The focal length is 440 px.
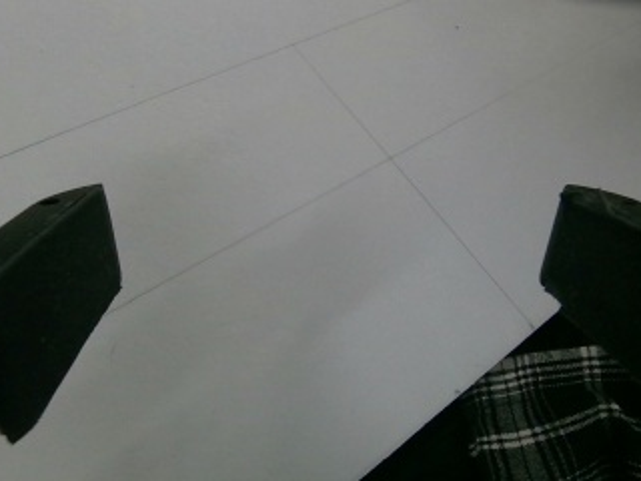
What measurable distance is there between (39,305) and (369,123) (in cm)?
20.4

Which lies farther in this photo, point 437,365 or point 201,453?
point 437,365

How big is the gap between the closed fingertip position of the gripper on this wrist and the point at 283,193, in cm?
10.8

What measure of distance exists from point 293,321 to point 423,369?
0.060 meters

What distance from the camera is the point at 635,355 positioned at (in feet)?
0.247

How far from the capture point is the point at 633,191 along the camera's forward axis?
9.89 inches

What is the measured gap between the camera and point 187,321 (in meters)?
0.179

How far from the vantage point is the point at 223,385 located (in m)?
0.171

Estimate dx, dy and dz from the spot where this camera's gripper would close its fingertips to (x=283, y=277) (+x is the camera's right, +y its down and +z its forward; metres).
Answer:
(-0.017, 0.021, 0.087)

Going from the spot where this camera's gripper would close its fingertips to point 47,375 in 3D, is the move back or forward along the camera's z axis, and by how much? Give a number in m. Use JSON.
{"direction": "back", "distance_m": 0.042}

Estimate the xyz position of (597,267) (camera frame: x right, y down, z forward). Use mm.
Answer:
(50, 5, 80)

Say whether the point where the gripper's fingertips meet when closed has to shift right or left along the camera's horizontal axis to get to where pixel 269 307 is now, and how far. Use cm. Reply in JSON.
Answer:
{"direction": "left", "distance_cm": 2.2}

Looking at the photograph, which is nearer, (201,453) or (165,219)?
(201,453)

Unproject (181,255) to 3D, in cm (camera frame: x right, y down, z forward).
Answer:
(-6.2, 0.7, 19.1)

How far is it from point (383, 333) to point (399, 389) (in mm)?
24

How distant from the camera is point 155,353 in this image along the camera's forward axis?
0.172 metres

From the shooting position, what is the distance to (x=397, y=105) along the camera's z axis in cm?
24.9

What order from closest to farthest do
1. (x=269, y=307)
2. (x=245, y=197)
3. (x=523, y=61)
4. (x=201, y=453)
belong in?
(x=201, y=453)
(x=269, y=307)
(x=245, y=197)
(x=523, y=61)

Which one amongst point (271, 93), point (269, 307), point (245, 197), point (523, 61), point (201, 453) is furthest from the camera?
point (523, 61)

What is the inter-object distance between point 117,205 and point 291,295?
90 mm

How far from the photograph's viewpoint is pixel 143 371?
0.551 ft

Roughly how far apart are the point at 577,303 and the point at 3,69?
0.881ft

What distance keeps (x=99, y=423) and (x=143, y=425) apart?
16 mm

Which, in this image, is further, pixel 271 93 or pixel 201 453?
pixel 271 93

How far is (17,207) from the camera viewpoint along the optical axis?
18.6cm

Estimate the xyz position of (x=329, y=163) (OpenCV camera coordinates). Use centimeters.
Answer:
(0.4, -4.0, 22.5)

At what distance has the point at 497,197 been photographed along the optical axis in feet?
0.767
